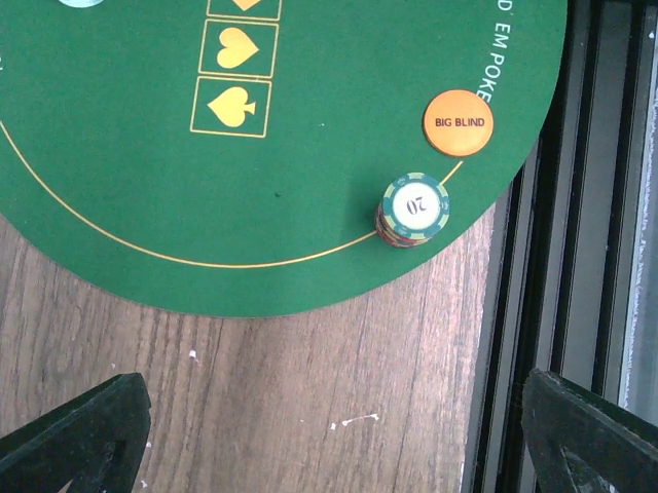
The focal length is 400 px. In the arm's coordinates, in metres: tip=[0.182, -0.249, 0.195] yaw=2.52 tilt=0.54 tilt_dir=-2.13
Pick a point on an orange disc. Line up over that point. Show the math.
Orange disc: pixel (458, 120)
Spot straight below the gripper: (346, 329)
Gap right in the picture ≈ 0.081 m
Gap up in the picture ≈ 0.146 m
Picture right, in the arm's axes = (cos(yaw), sin(yaw)) = (cos(2.52), sin(2.52)) = (-0.813, 0.582)
Picture up, in the arm's axes = (-sin(yaw), cos(yaw)) = (-0.582, -0.813)
Move = gap right · picture right + gap up · picture up = 0.081 · (-0.813, 0.582) + 0.146 · (-0.582, -0.813) = (-0.151, -0.072) m
Target = tip + move = (0.182, -0.249) + (-0.151, -0.072) = (0.031, -0.321) m
Distance to move = √((-0.151)² + (-0.072)²) = 0.167 m
Lined up to begin with (within 0.02 m)? 0.167 ≥ 0.02, so no
